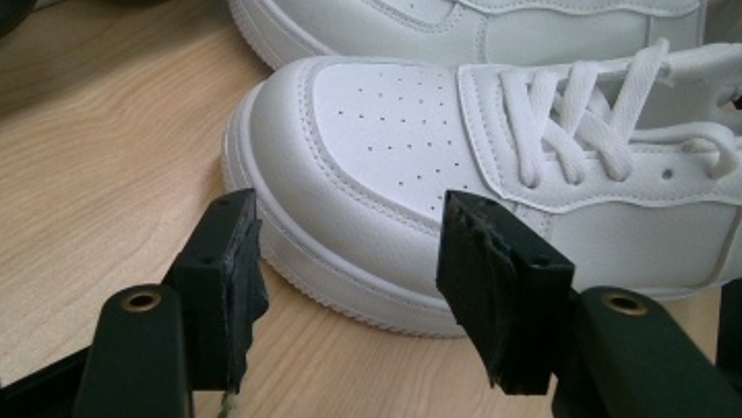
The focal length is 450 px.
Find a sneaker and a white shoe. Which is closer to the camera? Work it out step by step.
Sneaker: at (596, 143), depth ≈ 15.2 cm
White shoe: at (523, 17), depth ≈ 19.2 cm
Depths: 15.2 < 19.2
Closer: sneaker
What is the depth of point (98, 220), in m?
0.159
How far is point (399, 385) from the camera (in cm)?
17.3
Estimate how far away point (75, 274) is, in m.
0.148
